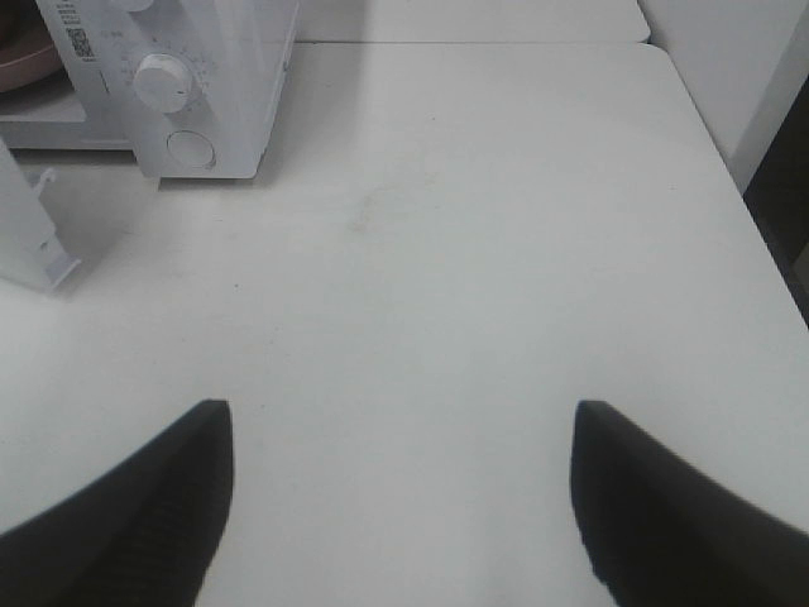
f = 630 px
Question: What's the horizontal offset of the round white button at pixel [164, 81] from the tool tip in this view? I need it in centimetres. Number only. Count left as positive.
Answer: 15.6

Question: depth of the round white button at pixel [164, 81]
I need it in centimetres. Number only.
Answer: 43.3

